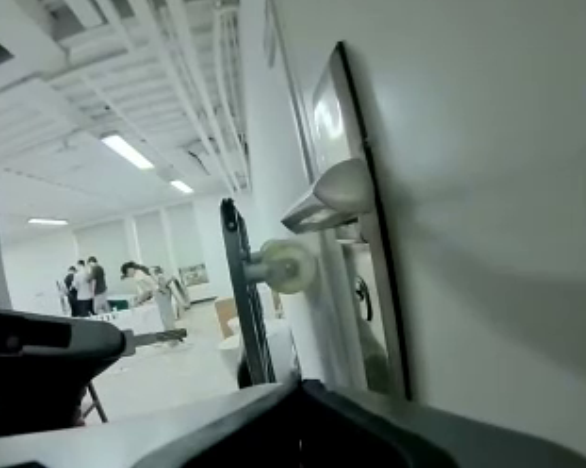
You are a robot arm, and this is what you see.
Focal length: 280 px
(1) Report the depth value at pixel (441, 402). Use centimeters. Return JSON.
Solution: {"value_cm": 15.7}
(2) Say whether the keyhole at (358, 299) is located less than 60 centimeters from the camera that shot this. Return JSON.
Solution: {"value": true}
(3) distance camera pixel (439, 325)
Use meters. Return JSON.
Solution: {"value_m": 0.153}
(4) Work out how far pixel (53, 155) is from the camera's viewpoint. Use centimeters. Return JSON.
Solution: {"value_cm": 265.0}
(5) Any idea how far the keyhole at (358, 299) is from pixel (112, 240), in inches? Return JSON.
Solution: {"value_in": 231.1}
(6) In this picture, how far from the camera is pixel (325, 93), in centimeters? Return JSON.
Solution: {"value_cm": 22.9}
